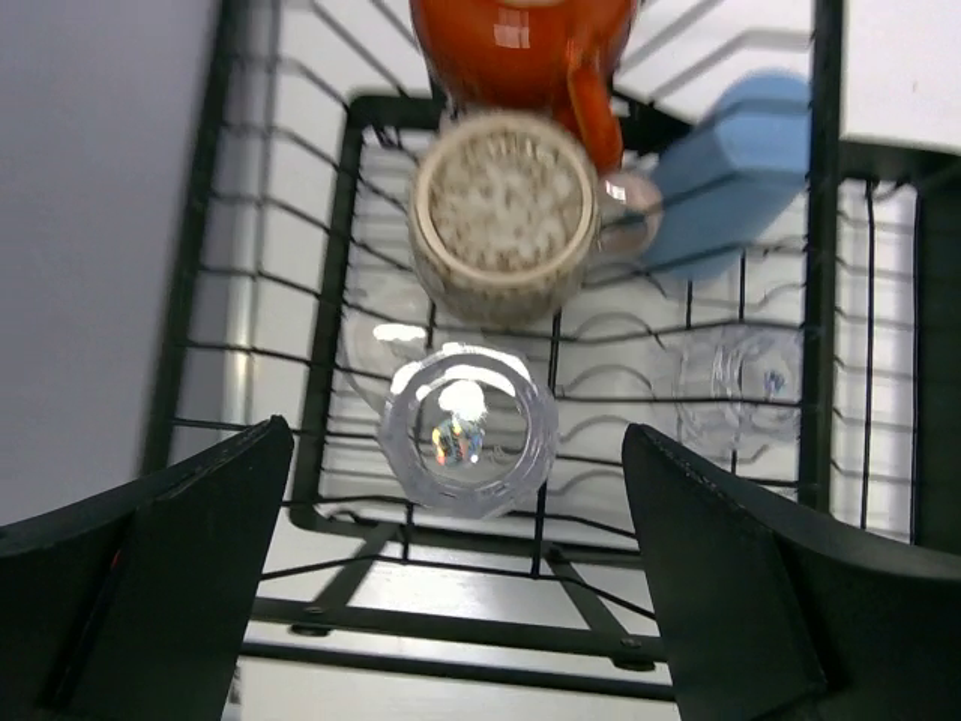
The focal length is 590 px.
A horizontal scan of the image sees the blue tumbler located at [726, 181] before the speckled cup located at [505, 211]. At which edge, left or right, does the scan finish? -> Left.
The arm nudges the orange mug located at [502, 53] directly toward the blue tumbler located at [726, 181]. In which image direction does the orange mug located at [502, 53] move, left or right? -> Right.
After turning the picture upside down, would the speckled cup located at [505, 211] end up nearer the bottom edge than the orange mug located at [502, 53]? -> No.
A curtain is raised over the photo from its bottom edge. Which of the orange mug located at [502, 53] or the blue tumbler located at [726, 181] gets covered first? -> The blue tumbler.
